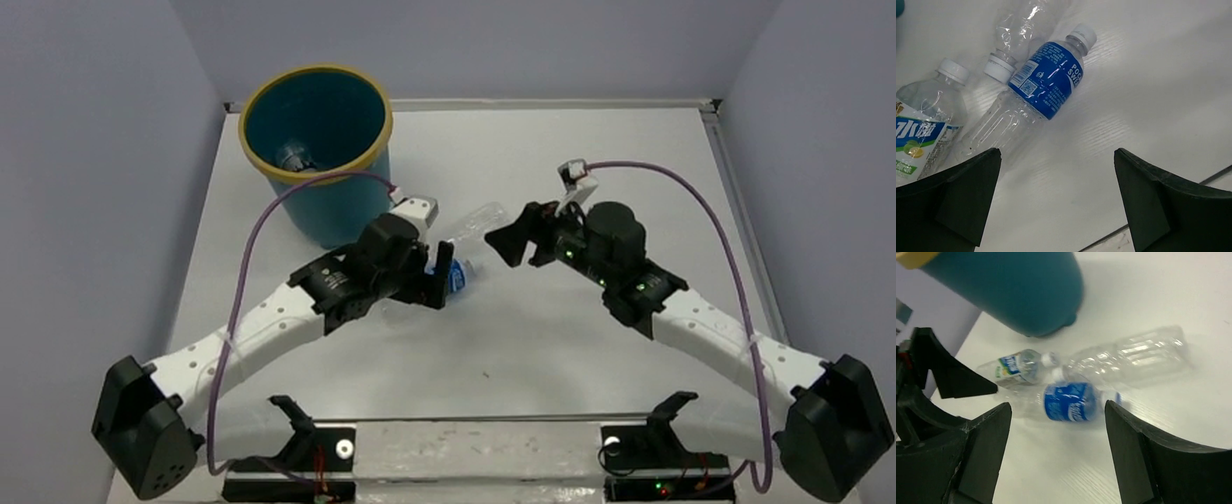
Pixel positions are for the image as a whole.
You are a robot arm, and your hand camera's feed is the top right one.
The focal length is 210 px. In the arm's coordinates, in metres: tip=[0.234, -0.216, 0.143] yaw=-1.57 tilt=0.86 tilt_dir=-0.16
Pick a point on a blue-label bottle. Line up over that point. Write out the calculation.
Blue-label bottle: at (1048, 79)
Going straight down, the gripper lands at: (1043, 137)
Gap right in the image ~ 0.001 m
Gap up in the image ~ 0.066 m
Image right, in the arm's axes = (cos(yaw), sin(yaw)) = (cos(-1.57), sin(-1.57)) = (0.001, -1.000)
Image up, in the arm's axes = (-sin(yaw), cos(yaw)) = (1.000, 0.001)
Move = gap right * image right + gap up * image up = 0.001 * (0.001, -1.000) + 0.066 * (1.000, 0.001) = (0.066, -0.001) m
Goal = tip + move = (0.234, -0.216) + (0.066, -0.001) = (0.300, -0.217) m
Length of the move = sqrt(0.066**2 + (-0.001)**2) = 0.066 m
Lined up already (within 0.02 m)? 0.066 >= 0.02, so no
